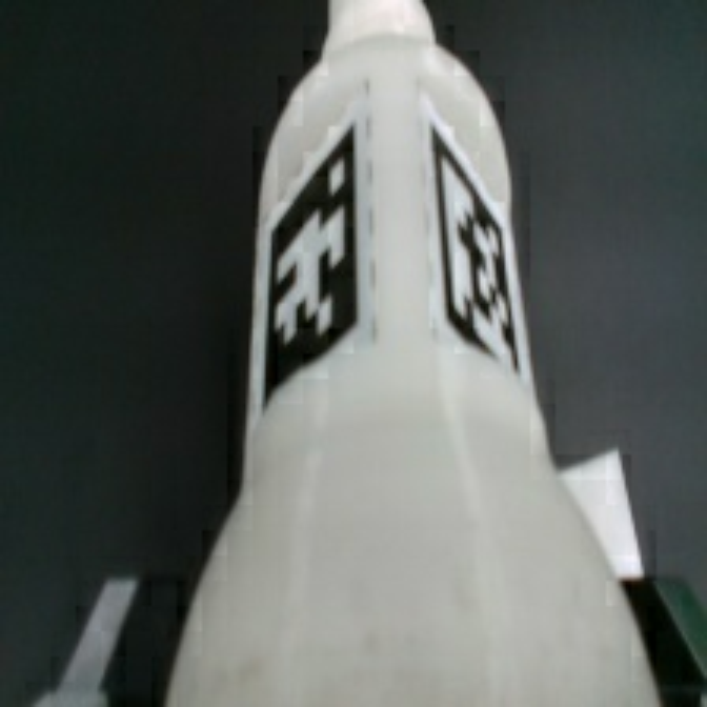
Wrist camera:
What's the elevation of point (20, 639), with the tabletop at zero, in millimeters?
Its height is 0 millimetres.
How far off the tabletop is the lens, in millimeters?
It's 154 millimetres up.
